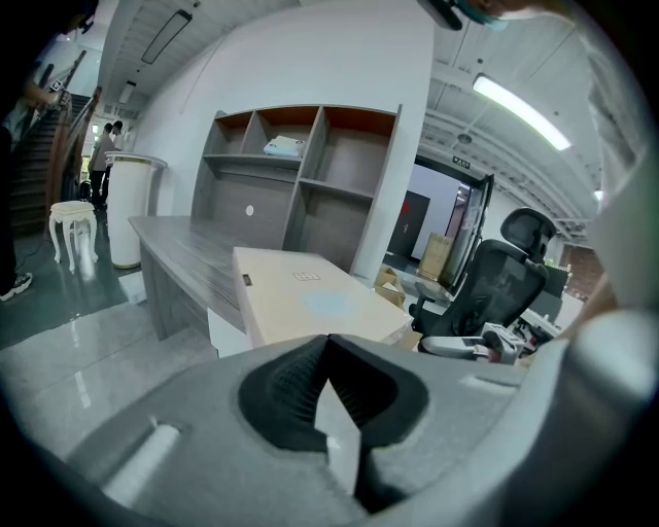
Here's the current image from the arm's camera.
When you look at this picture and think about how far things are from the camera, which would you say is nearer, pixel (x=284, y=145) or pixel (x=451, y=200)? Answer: pixel (x=284, y=145)
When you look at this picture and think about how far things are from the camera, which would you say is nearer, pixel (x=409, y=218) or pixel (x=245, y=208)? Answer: pixel (x=245, y=208)
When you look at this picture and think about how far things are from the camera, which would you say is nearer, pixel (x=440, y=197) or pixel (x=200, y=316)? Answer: pixel (x=200, y=316)
